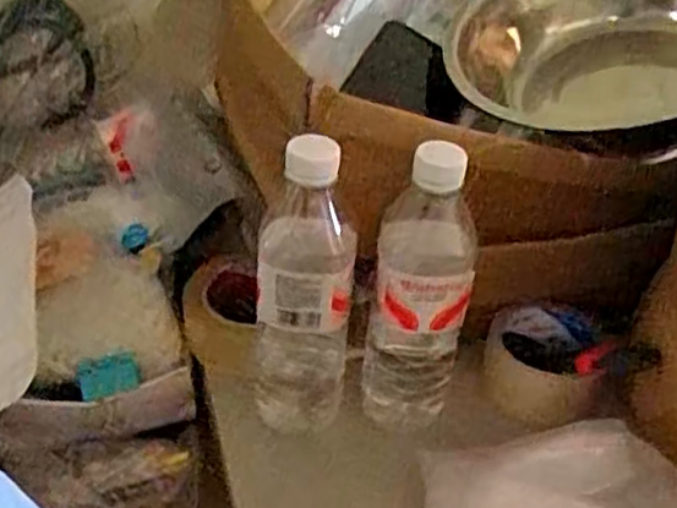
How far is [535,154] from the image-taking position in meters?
0.56

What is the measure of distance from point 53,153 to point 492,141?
16.12 inches

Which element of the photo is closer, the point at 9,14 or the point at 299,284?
the point at 299,284

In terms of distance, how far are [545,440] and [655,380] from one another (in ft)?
0.30

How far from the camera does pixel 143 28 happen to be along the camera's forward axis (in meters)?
0.70

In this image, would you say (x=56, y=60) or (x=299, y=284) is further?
(x=56, y=60)

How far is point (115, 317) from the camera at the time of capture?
643mm

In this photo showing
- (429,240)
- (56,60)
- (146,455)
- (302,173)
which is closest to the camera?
(302,173)

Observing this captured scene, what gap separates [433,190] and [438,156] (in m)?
0.03

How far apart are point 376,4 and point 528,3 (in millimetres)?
134

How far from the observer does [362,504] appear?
1.921 feet

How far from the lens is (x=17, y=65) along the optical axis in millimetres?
685

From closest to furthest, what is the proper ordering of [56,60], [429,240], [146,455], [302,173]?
[302,173] < [429,240] < [146,455] < [56,60]

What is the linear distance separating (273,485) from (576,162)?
0.32m

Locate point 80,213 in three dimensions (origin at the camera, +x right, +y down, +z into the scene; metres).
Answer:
(-0.232, -0.036, 0.735)

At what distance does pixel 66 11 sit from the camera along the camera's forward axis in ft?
2.25

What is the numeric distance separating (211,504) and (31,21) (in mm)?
427

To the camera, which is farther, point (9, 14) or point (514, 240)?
point (9, 14)

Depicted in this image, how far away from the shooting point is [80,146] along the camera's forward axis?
2.409 ft

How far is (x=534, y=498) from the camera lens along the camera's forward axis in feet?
1.61

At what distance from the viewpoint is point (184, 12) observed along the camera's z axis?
2.334 ft

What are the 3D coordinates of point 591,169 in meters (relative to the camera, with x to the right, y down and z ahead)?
(0.182, -0.061, 0.573)

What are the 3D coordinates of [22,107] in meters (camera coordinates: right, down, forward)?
(-0.259, -0.121, 0.674)
